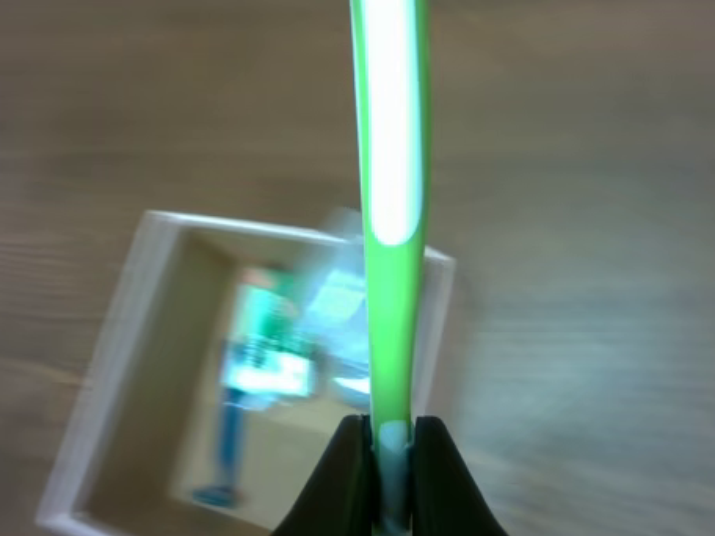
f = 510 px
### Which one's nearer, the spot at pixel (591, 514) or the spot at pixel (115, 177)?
spot at pixel (591, 514)

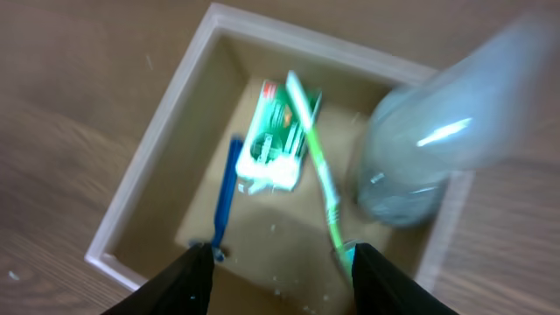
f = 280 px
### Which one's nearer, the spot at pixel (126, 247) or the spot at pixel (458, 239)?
spot at pixel (126, 247)

